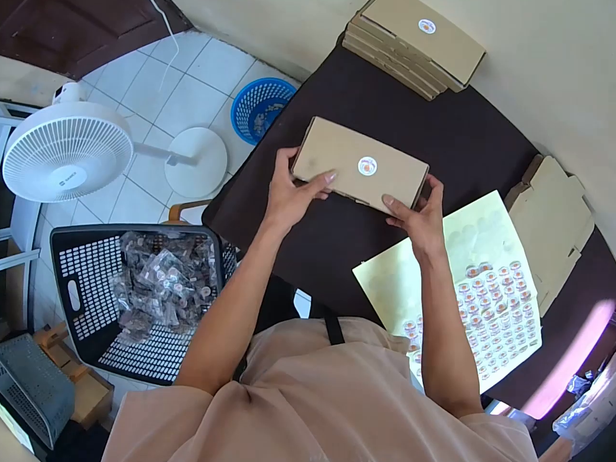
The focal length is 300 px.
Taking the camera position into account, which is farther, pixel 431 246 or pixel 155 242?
pixel 155 242

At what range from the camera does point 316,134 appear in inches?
17.74

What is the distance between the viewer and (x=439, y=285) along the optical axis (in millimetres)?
390

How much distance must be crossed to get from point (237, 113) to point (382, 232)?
0.831 metres

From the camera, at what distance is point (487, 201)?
485mm

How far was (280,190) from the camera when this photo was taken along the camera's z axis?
44.3 cm

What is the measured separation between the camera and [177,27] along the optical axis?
1201mm

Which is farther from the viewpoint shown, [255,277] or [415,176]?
[415,176]

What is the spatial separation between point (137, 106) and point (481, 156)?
1.645 meters

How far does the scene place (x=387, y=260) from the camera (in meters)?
0.553

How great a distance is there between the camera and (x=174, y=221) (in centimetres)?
91.0

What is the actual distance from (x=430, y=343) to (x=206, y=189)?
4.071 ft

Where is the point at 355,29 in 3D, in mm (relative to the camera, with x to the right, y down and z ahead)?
(73, -349, 419)

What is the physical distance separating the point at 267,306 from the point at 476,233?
77.3 cm

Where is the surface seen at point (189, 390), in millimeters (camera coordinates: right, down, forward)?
(-136, 176, 277)

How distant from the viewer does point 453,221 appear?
521 millimetres

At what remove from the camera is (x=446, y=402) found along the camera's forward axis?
316mm

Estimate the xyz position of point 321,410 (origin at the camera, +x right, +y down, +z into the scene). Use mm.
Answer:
(10, 171, 245)

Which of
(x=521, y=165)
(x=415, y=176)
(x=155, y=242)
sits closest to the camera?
(x=415, y=176)

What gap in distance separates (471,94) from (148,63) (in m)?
1.645

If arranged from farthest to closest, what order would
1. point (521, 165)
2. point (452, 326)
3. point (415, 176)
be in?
point (521, 165) → point (415, 176) → point (452, 326)

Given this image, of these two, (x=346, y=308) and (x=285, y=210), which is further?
(x=346, y=308)

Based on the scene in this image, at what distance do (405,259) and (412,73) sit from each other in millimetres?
354
